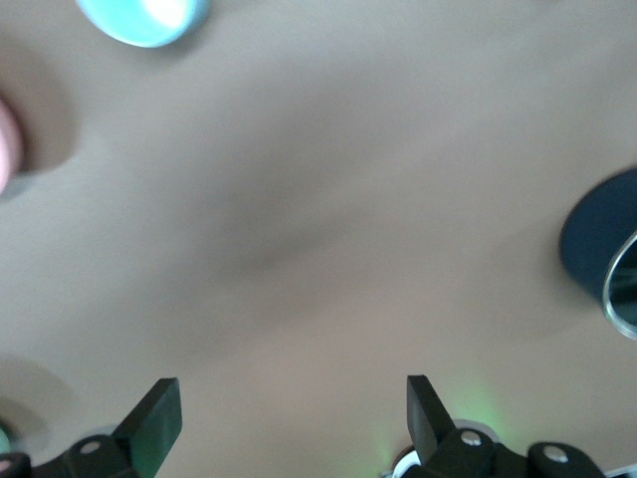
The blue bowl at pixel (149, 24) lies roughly 0.312 meters from the fingertips.
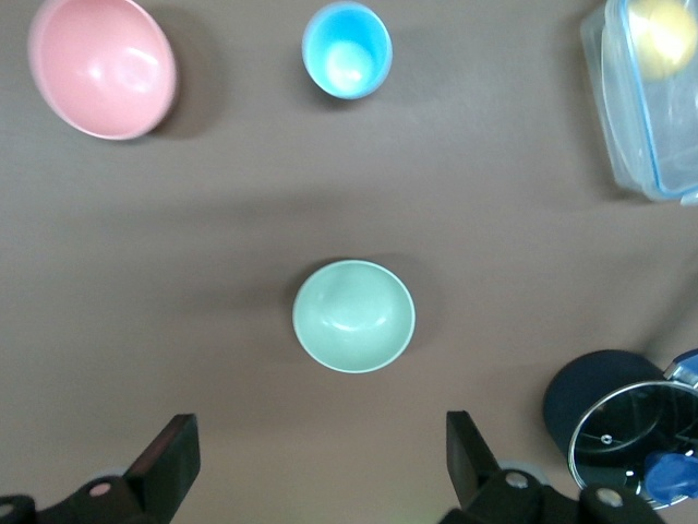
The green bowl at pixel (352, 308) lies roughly 0.355 meters from the fingertips.
